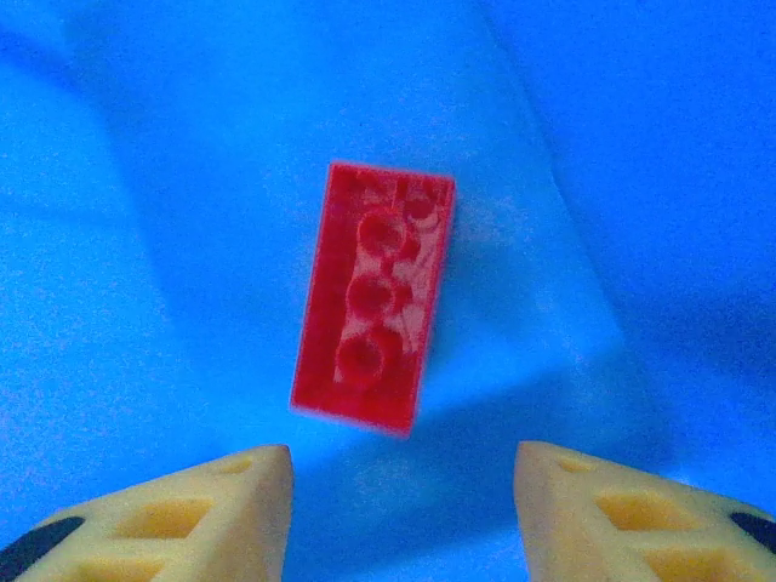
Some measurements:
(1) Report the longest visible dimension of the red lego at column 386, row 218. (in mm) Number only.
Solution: 63
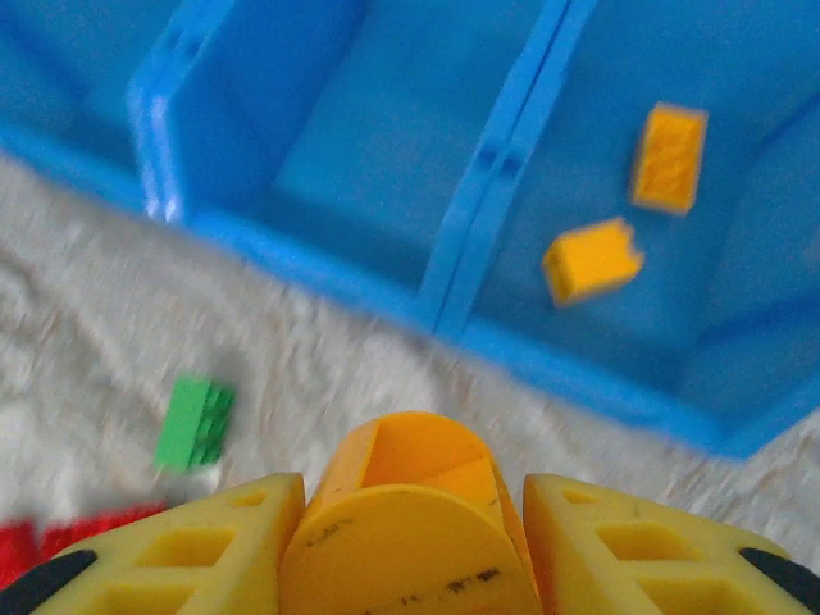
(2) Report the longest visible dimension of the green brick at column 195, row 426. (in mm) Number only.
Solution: 48
